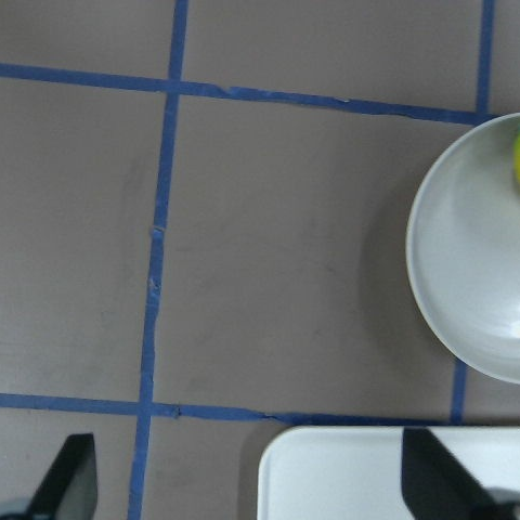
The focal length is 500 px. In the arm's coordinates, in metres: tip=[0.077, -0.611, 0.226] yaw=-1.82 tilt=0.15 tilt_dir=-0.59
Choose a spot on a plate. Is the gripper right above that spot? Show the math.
Plate: at (479, 238)
Spot straight below the gripper: (211, 353)
Offset right in the image ≈ 0.208 m
Offset up in the image ≈ 0.084 m
Image right, in the arm's axes = (cos(yaw), sin(yaw)) = (cos(-1.82), sin(-1.82)) = (-0.247, -0.969)
Image up, in the arm's axes = (-sin(yaw), cos(yaw)) = (0.969, -0.247)
Move = offset right * image right + offset up * image up = 0.208 * (-0.247, -0.969) + 0.084 * (0.969, -0.247) = (0.030, -0.222) m
New position = tip + move = (0.077, -0.611) + (0.030, -0.222) = (0.107, -0.833) m
Distance to move = sqrt(0.030^2 + (-0.222)^2) = 0.224 m
Lined up (within 0.02 m)? 0.224 >= 0.02, so no
